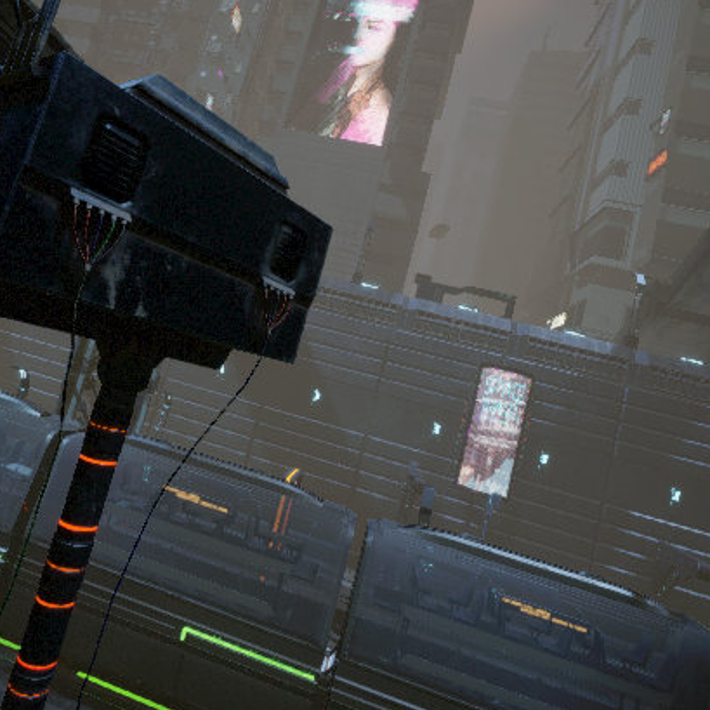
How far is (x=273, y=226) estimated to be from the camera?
13.6ft

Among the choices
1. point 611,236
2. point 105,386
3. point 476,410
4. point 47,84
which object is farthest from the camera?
point 611,236

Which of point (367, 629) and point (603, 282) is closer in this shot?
point (367, 629)

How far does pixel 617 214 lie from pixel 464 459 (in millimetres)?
32560

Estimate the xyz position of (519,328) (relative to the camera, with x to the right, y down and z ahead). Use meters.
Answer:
(8.83, -1.61, 32.19)

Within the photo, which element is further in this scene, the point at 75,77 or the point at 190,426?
the point at 190,426

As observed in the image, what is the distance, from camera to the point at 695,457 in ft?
100.0

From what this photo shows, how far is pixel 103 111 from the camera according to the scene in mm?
2849

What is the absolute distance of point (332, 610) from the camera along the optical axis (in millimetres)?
13459

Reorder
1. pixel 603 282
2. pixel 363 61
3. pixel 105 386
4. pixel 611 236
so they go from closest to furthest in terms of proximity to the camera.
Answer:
pixel 105 386
pixel 611 236
pixel 603 282
pixel 363 61

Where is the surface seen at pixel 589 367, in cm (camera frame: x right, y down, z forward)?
(1210, 44, 3159)

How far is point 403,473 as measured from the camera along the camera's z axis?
101 ft

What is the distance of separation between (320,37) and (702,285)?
49.1 metres

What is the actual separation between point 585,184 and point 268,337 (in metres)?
61.7

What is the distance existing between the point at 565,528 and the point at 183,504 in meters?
21.7

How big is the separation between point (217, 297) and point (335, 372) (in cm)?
2742

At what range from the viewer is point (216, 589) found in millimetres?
13690

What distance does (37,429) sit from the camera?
3172 cm

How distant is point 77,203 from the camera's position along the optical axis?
2795 millimetres

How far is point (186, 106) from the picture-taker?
3553 mm

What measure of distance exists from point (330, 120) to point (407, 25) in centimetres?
1340

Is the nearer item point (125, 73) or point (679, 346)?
point (679, 346)

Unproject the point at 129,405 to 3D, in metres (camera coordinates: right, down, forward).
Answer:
(-1.62, 0.35, 3.82)
